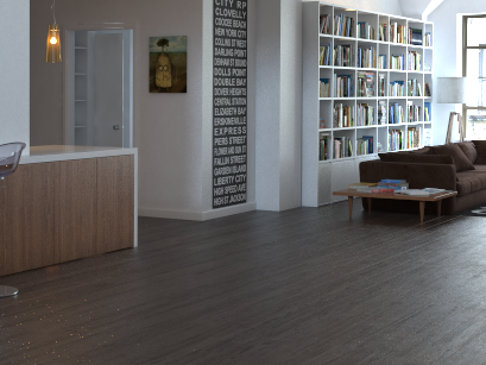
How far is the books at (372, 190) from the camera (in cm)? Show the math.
Endpoints: (356, 188), (394, 190)
Actual span ≈ 41.6 cm
Span in the image = √((394 - 356)² + (190 - 188)²) = 38 px
Focal length ≈ 1050 px
Distance from the camera = focal length × actual span / span in the image = 1050 × 41.6 / 38 = 1149.5 cm
